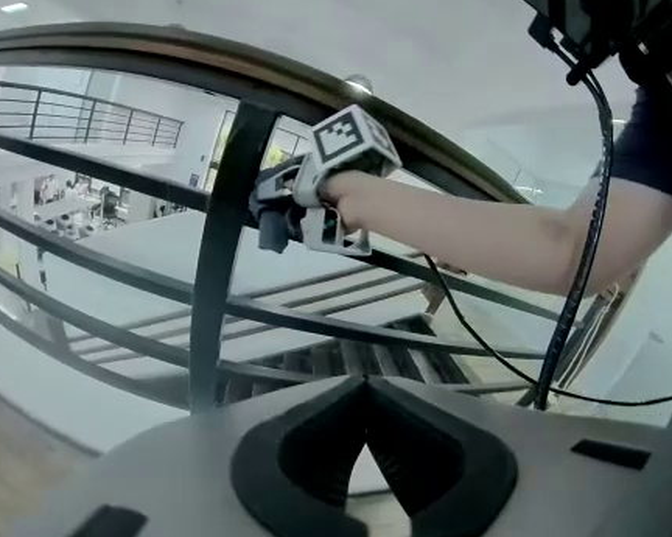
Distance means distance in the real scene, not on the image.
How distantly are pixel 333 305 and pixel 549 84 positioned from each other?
105.91 inches

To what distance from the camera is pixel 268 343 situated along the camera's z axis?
2168mm

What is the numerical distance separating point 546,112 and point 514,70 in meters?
0.71

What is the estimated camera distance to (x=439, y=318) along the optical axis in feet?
7.40

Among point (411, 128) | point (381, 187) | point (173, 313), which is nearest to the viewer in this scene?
point (381, 187)

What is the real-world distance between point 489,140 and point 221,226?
3.75 m

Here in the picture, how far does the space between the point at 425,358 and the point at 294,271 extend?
4.333 ft

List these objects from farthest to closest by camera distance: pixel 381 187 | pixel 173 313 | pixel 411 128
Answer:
pixel 173 313, pixel 411 128, pixel 381 187

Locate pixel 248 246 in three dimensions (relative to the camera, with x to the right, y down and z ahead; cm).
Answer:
(-72.1, -17.6, 188.2)

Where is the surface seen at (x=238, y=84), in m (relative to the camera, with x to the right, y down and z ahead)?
(-0.141, -0.252, 0.268)

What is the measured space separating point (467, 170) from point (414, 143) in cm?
10.6

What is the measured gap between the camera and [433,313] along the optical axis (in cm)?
225.7

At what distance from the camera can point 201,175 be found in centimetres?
642.8

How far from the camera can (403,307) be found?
2204mm

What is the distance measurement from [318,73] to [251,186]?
0.608 feet

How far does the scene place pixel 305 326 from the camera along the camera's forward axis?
0.44m

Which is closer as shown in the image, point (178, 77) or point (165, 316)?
point (178, 77)

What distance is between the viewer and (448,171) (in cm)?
34.1

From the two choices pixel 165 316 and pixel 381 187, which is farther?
pixel 165 316

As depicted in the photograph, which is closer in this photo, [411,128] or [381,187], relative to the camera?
[381,187]

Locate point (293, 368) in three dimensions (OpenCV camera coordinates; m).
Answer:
(-0.395, 0.894, 2.025)

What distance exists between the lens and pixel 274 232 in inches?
12.78

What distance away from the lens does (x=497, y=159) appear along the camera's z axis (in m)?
2.81
